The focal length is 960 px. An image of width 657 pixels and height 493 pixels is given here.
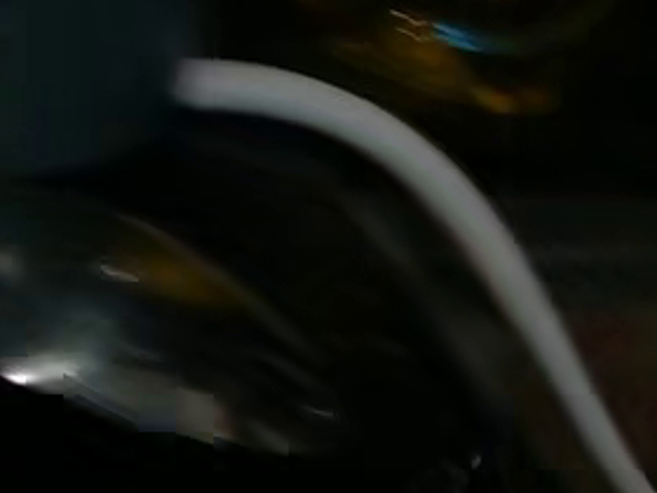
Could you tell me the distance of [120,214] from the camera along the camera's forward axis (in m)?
0.151

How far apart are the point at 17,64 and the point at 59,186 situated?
19 millimetres

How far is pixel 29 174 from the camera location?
150mm

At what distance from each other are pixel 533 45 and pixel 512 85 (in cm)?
1.2

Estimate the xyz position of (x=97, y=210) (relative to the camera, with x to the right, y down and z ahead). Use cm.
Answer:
(-3.5, -0.5, 14.9)

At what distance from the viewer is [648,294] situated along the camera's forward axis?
28.1 centimetres

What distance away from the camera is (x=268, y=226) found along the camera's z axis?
17.4 centimetres

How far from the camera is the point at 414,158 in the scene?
212 millimetres

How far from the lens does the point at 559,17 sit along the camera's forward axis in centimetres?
26.7

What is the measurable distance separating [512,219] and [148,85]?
11.5cm

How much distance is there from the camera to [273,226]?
0.174 m

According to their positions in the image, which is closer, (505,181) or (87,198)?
(87,198)

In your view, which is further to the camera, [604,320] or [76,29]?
[604,320]

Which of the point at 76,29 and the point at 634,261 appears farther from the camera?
the point at 634,261

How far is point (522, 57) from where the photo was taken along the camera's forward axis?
0.266 metres

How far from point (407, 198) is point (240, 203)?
59mm

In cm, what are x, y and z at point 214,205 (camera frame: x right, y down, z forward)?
(-2.0, -0.7, 17.2)

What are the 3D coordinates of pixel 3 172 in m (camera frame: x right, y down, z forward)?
(-0.048, -0.011, 0.148)

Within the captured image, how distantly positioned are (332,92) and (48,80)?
0.242 ft

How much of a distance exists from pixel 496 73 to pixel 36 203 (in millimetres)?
153

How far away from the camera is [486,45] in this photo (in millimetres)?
258
